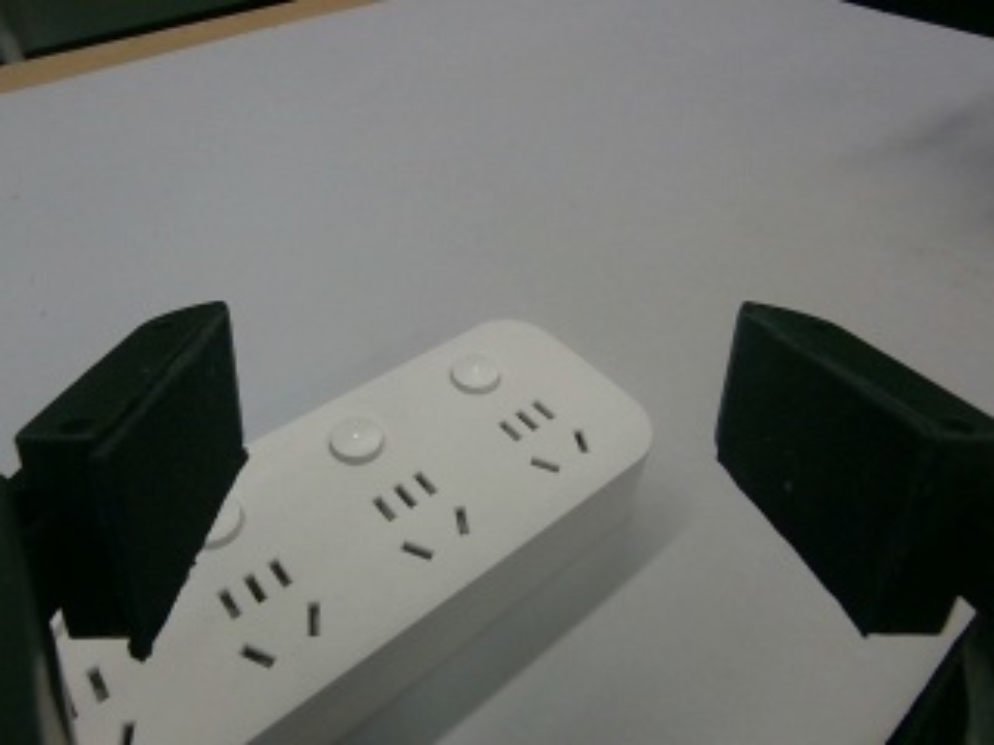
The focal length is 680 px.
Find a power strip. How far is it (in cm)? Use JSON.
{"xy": [427, 495], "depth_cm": 17.3}
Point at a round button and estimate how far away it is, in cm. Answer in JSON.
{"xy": [355, 436], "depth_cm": 18.4}
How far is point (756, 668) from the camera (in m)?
0.172
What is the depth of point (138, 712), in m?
0.134
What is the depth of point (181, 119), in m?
0.393
